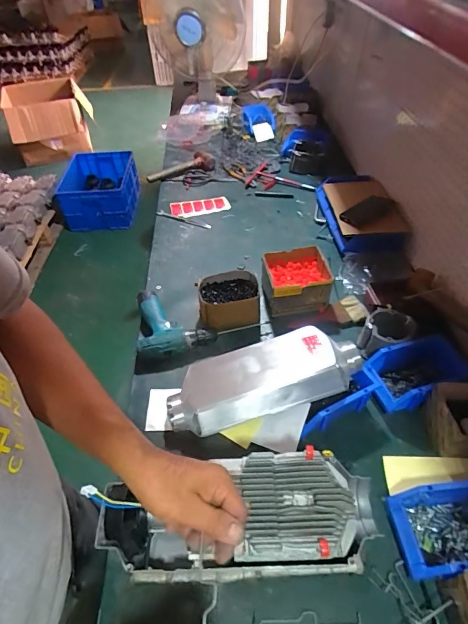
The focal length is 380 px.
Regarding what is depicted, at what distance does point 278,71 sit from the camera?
7.525 feet

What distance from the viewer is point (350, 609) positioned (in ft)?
1.811

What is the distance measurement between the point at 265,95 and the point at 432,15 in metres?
1.530

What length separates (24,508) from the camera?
0.279 m

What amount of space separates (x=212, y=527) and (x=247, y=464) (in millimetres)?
168

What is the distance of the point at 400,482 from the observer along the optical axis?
0.669 metres

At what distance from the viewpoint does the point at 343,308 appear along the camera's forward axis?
0.940m

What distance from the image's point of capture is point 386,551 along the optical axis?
1.953 feet

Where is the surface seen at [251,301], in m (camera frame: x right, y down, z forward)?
(0.040, -0.025, 0.880)

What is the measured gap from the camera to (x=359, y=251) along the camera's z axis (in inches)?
41.37

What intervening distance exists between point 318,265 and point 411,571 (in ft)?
2.113

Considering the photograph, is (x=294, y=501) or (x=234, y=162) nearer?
(x=294, y=501)

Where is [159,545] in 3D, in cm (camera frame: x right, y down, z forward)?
(-11.0, 34.5, 55.9)

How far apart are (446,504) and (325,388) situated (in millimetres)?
272

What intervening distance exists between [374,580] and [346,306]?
0.562 m

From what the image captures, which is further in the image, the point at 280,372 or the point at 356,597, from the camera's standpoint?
the point at 280,372

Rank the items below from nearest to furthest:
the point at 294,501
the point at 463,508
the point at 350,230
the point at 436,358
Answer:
the point at 294,501, the point at 463,508, the point at 436,358, the point at 350,230

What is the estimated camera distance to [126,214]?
96.56 inches

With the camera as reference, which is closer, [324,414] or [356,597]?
[356,597]

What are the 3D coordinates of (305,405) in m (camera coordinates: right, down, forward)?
(0.133, 0.174, 0.704)

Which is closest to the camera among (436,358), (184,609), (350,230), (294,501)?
(294,501)

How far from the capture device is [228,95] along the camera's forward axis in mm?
1964

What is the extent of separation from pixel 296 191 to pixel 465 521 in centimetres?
108.7
